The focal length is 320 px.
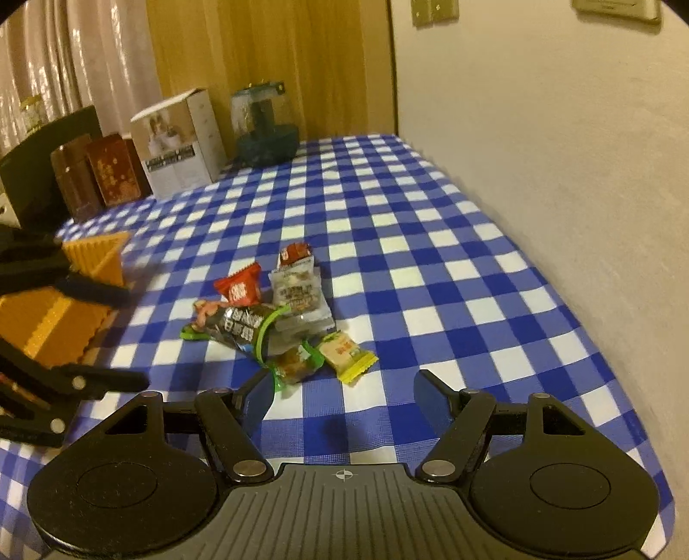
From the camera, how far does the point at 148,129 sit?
1.501 feet

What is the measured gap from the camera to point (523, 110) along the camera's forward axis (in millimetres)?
239

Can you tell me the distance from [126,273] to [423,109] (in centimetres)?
54.7

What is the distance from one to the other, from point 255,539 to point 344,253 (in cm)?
30.7

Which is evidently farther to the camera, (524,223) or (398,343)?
(524,223)

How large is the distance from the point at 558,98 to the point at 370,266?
242 millimetres

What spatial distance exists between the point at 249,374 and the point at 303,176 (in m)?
0.388

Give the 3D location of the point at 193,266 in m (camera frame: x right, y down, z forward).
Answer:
(-0.176, -0.037, 0.351)

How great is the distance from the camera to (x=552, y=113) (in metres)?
0.202

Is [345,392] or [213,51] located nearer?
[345,392]

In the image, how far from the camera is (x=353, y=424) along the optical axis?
0.192 metres

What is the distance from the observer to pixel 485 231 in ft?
1.097

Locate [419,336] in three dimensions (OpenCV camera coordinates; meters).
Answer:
(0.058, 0.030, 0.241)

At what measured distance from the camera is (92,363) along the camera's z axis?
0.249m

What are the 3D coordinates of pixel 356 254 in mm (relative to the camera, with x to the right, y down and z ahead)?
(14, -45, 329)

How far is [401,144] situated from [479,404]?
63.3 centimetres

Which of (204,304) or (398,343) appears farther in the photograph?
(204,304)

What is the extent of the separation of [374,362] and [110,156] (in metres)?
0.672

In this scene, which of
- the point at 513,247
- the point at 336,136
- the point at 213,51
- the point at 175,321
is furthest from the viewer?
the point at 336,136

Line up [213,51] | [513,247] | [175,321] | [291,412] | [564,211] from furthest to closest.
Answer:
[213,51]
[513,247]
[175,321]
[564,211]
[291,412]

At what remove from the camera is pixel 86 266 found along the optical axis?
13.39 inches

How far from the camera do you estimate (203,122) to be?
520mm

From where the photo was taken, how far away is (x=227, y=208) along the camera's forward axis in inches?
18.05
